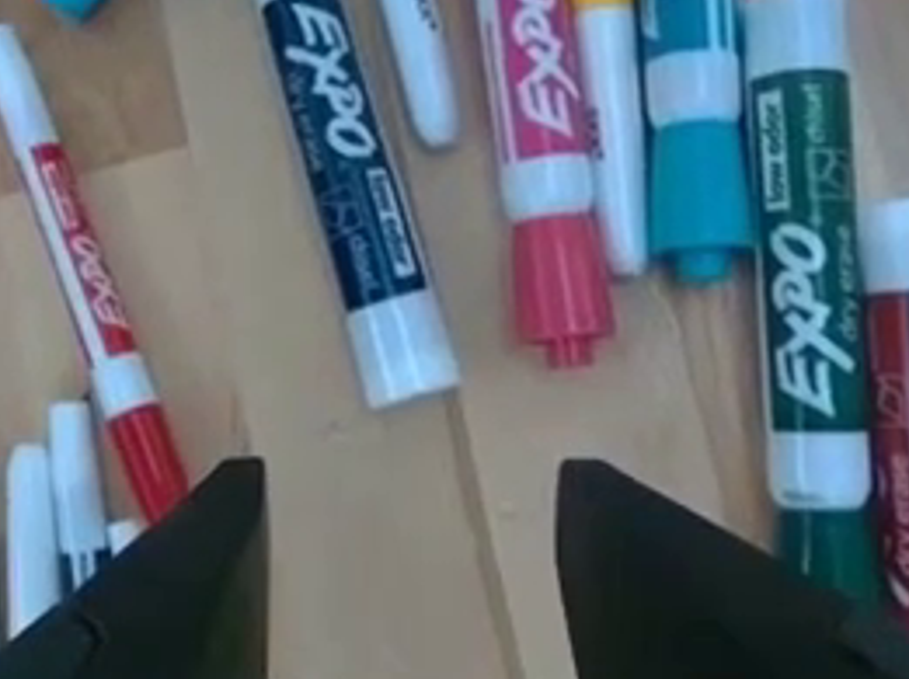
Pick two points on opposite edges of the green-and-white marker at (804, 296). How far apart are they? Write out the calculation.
Real size ≈ 1.7 cm
Endpoints: (759, 299), (860, 294)
Size in the image = sqrt((860 - 759)^2 + (299 - 294)^2) = 101 px
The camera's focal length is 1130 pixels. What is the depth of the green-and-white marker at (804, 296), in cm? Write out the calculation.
Distance from the camera = focal length * real size / size in the image = 1130 * 1.7 / 101 = 19.0 cm
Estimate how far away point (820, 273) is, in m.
0.196
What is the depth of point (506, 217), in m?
0.225
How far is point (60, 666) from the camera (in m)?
0.066
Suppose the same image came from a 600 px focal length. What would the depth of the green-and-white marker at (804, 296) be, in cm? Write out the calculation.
Distance from the camera = focal length * real size / size in the image = 600 * 1.7 / 101 = 10.1 cm
